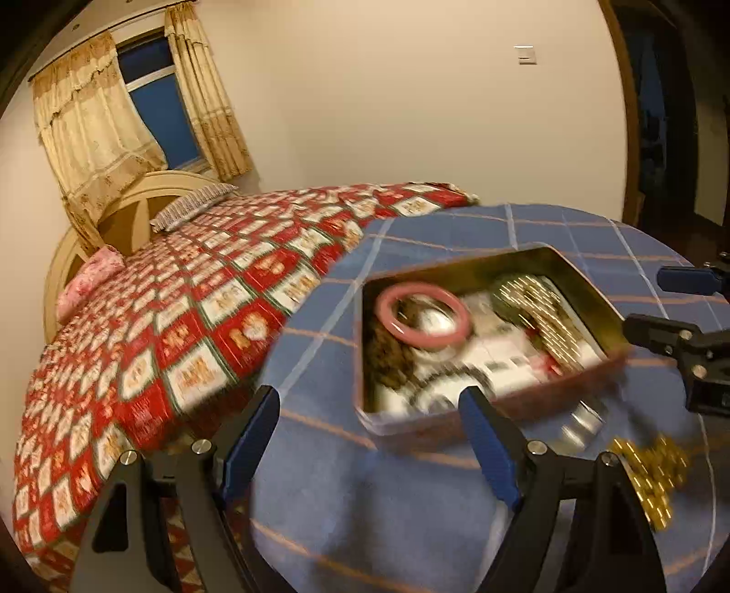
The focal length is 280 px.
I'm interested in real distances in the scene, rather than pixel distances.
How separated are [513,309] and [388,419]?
15.4 centimetres

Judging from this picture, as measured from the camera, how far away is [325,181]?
2117 mm

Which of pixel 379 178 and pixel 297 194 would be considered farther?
pixel 379 178

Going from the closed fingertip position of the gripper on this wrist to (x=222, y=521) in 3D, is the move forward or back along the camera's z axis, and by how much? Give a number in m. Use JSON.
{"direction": "back", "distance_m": 0.086}

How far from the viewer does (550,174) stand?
1.008 meters

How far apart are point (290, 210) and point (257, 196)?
70.3cm

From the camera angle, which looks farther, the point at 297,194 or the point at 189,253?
the point at 297,194

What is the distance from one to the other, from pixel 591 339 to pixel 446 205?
16.37 inches

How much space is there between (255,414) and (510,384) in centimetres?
17.8

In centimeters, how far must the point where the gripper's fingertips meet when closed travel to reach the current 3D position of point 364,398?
4.1

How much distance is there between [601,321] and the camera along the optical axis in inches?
6.76

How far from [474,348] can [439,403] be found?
6.2 centimetres

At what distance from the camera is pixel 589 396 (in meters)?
0.148

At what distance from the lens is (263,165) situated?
80.94 inches

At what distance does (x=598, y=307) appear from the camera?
6.83 inches

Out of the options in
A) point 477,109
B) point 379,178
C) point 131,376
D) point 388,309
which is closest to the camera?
point 388,309

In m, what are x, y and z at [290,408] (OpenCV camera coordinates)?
(-0.062, 0.076, 0.211)

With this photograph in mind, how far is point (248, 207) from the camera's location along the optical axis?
3.375 ft

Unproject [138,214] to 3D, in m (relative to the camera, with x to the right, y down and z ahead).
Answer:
(-1.639, -0.715, 1.407)

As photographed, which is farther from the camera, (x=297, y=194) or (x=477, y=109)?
(x=477, y=109)

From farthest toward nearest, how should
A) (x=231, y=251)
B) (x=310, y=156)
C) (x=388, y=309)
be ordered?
(x=310, y=156) → (x=231, y=251) → (x=388, y=309)

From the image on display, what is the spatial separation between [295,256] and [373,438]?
1.133 feet

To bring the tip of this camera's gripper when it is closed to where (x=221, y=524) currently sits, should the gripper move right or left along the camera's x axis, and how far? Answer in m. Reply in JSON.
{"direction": "left", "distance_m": 0.032}

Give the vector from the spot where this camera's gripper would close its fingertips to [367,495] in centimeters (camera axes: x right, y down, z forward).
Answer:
(0.0, 7.6, 1.6)

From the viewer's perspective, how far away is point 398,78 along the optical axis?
3.776 ft

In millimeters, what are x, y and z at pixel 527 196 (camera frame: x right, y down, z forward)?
(814, -599, 1173)

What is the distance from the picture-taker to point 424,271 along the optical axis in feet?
0.852
